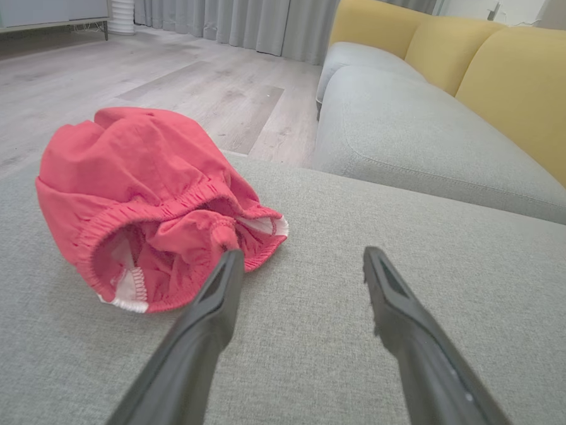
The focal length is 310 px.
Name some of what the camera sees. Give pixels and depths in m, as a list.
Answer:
- yellow-backed sofa (561, 97): 0.802 m
- red shorts (150, 191): 0.208 m

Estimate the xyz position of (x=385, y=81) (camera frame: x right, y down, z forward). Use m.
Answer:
(0.389, -0.493, 1.165)

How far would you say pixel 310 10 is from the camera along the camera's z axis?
3248 mm

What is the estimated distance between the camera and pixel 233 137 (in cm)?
141.4

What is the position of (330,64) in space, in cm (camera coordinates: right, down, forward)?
(26.6, -81.2, 172.3)

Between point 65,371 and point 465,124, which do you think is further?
point 465,124

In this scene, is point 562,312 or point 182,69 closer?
point 562,312

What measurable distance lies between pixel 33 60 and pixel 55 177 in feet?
7.40

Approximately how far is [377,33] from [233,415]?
2.92m

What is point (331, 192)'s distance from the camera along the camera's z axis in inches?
14.64

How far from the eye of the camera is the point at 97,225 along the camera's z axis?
0.17m

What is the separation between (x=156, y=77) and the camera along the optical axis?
1.95 m

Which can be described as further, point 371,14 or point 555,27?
point 371,14

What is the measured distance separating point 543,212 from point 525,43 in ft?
2.60

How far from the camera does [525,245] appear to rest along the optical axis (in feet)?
1.09

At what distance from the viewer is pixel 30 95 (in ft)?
4.62

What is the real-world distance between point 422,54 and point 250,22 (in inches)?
80.95

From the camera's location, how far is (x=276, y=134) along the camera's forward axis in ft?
5.05
